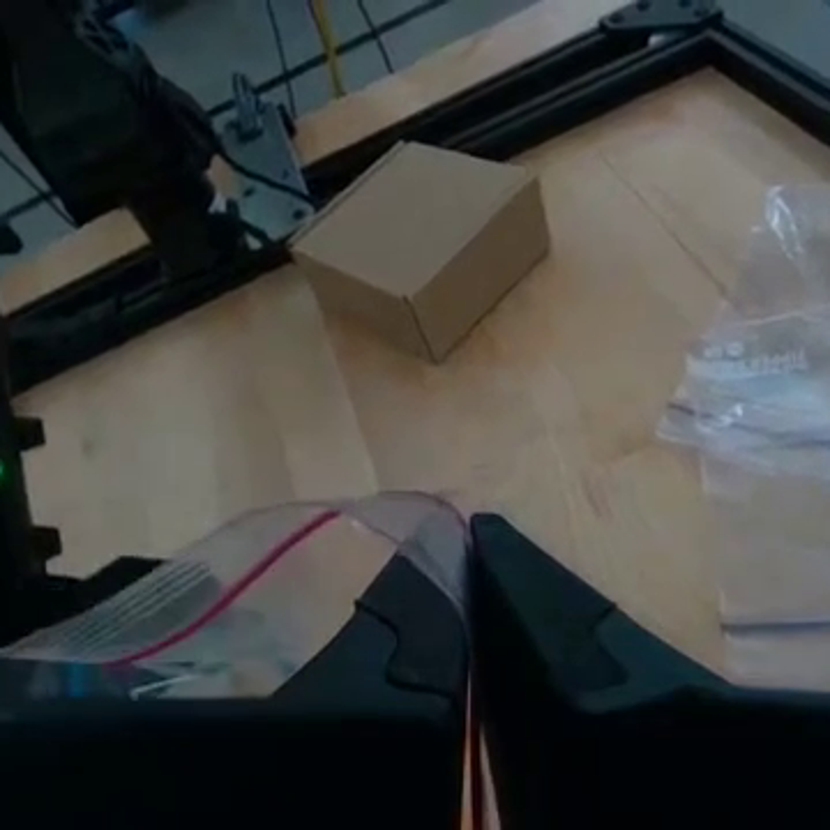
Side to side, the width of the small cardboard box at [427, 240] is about 4.6 inches.
